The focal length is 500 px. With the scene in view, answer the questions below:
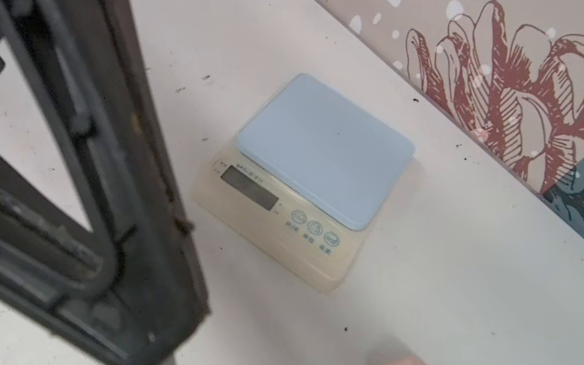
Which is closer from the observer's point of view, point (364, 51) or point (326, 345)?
point (326, 345)

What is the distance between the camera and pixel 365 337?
0.388 m

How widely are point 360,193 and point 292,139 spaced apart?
0.069m

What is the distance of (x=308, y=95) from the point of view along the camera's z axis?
1.594 feet

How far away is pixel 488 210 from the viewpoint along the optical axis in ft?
1.740

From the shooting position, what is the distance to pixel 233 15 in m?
0.594

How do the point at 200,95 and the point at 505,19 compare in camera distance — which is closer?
the point at 200,95

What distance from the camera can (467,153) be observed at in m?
0.576

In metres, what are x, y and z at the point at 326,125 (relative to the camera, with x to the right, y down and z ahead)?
(0.025, -0.046, 0.469)

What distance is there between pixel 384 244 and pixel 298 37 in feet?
0.865

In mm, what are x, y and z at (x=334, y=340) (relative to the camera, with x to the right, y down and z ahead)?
(28, 108, 376)

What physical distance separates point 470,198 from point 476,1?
0.683 ft

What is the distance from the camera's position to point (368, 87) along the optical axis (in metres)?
0.593

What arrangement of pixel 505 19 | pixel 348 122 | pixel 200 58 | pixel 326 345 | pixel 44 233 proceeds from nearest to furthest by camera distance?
pixel 44 233 < pixel 326 345 < pixel 348 122 < pixel 200 58 < pixel 505 19

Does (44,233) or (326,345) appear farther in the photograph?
(326,345)

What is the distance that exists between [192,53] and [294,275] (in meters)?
0.254

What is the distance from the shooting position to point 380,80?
60.9cm

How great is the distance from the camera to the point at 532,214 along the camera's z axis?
1.802 ft

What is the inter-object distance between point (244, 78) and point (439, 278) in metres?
0.254

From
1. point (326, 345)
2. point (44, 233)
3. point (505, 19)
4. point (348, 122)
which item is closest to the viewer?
point (44, 233)

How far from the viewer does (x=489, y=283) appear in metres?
0.470

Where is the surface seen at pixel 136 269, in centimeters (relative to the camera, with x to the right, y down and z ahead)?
(-2.2, 1.1, 6.7)
